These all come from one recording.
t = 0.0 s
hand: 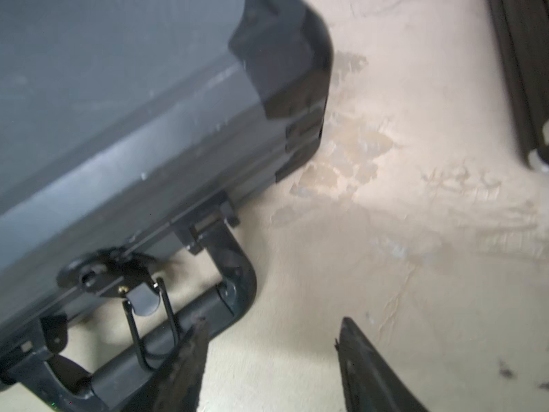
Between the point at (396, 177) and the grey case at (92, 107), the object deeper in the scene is the point at (396, 177).
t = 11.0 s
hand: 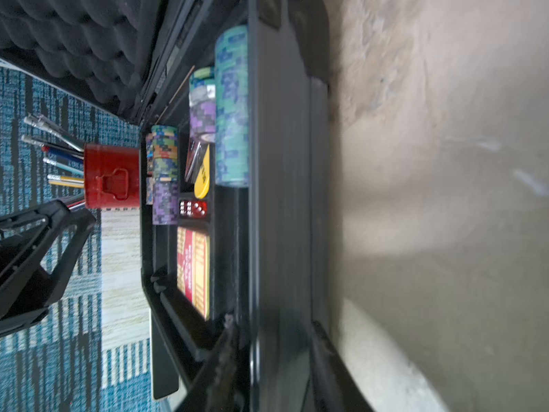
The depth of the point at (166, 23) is 0.150m.
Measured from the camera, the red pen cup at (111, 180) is 0.322m away.
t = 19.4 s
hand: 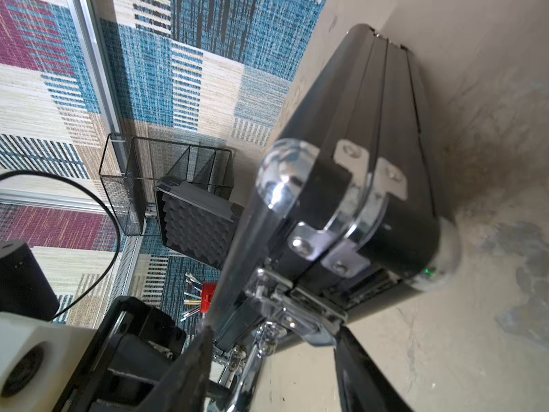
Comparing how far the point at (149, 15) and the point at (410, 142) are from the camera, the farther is the point at (149, 15).
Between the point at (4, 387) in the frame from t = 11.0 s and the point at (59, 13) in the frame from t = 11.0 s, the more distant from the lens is the point at (4, 387) in the frame from t = 11.0 s.
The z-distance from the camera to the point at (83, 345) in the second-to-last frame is 0.437m.
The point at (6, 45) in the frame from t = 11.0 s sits 0.242m from the camera.
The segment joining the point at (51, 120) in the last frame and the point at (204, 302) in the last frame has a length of 0.605m.
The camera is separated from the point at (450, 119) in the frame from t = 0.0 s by 0.191m.
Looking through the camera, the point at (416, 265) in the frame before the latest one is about 0.092m away.
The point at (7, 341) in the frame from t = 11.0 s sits 0.379m from the camera.
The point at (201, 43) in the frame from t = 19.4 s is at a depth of 0.455m.
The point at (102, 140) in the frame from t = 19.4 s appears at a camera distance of 0.635m.
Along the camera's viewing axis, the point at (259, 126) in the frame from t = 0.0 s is 0.112m out.
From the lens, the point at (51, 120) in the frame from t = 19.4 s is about 0.569m away.
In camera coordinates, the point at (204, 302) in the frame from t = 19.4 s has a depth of 0.726m.
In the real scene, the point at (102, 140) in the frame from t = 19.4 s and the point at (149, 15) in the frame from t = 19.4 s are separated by 0.368m, point to point.
